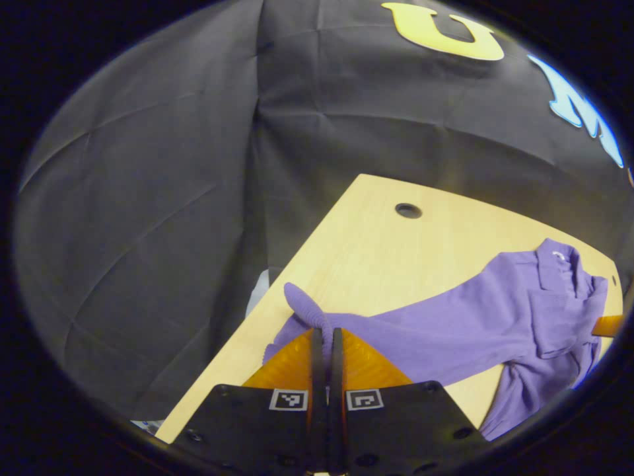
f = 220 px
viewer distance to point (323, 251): 34 cm
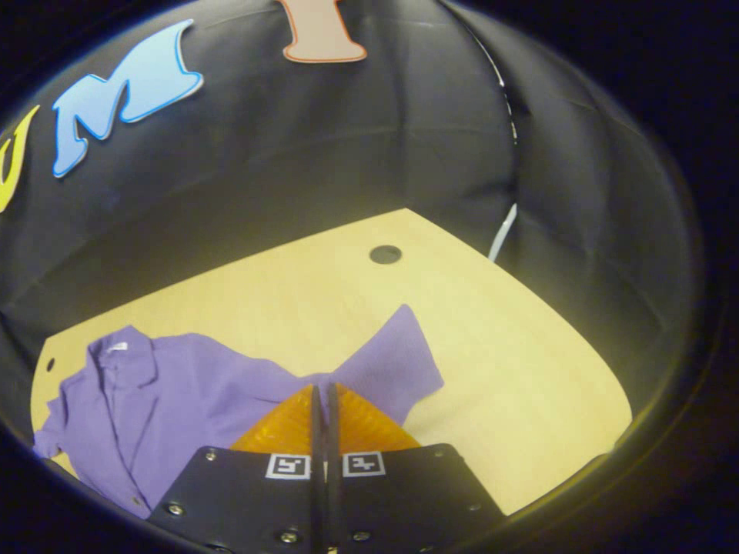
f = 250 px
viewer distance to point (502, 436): 16 cm
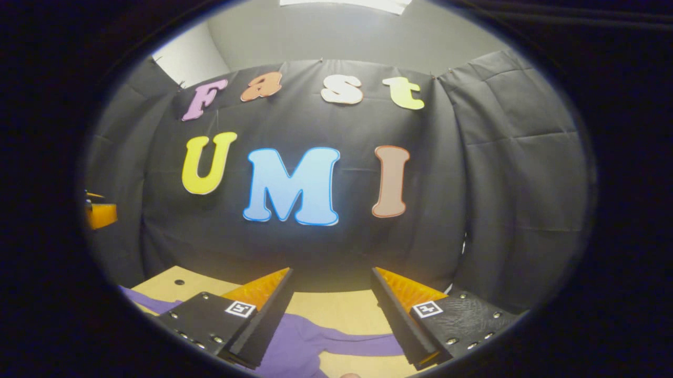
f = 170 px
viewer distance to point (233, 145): 59 cm
